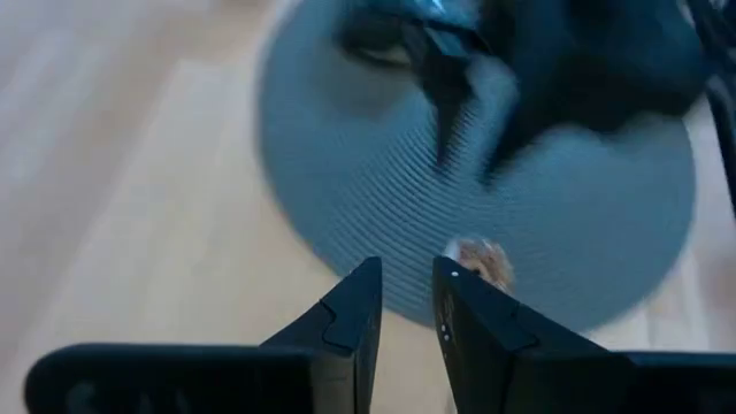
distance camera the surface at (64, 234)
Answer in m. Number only. Answer: 0.224
distance camera the surface at (265, 229)
Answer in m. Number only. Answer: 0.246
distance camera the surface at (444, 265)
Answer in m. Number only. Answer: 0.102
distance camera the surface at (370, 219)
Answer in m. Number only. Answer: 0.260
distance camera the surface at (248, 112)
Answer in m. Number only. Answer: 0.279
distance camera the surface at (614, 209)
Answer in m. Number only. Answer: 0.299
Please tell me the depth of the surface at (267, 47) as seen from the camera. Answer in m. Number only. Answer: 0.305
I'd like to know the distance between the surface at (370, 219) and the surface at (444, 265). Answer in m. Number only. Answer: 0.159
